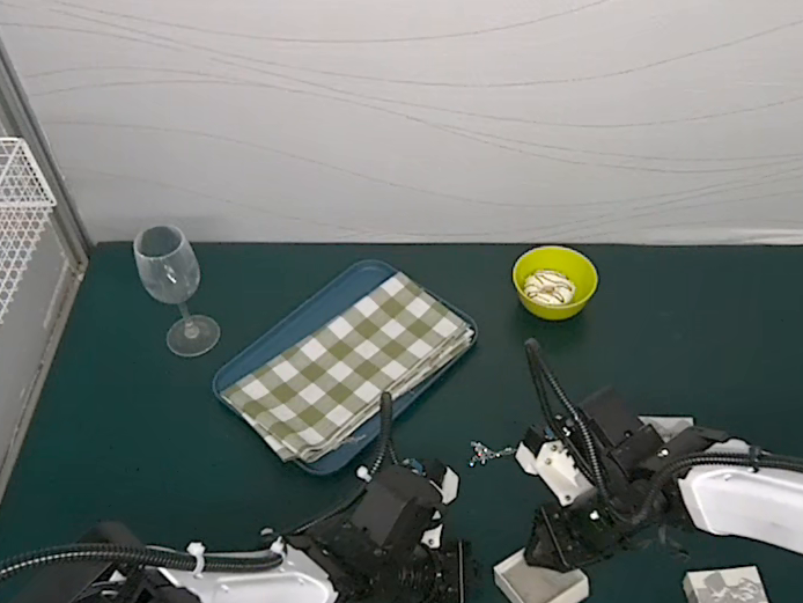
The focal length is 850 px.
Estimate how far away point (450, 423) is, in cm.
109.3
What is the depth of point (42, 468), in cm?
101.6
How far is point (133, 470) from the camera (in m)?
1.016
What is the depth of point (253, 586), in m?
0.562
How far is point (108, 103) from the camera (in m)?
1.072
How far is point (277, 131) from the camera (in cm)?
110.3
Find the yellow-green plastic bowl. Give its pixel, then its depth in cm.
(580, 269), 116.2 cm
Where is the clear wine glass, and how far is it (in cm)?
(166, 262), 99.7 cm
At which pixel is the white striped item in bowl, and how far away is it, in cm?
(549, 286), 115.3 cm
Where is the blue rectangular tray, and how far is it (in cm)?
(304, 324), 114.1 cm
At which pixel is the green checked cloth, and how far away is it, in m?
(330, 385), 1.077 m
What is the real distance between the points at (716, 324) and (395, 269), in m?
0.456
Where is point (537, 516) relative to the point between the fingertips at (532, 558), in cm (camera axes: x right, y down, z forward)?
-0.4, -6.6, -9.3
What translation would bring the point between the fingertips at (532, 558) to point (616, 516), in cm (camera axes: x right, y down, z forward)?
6.2, -7.7, -14.1
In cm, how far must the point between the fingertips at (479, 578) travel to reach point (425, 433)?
22.2
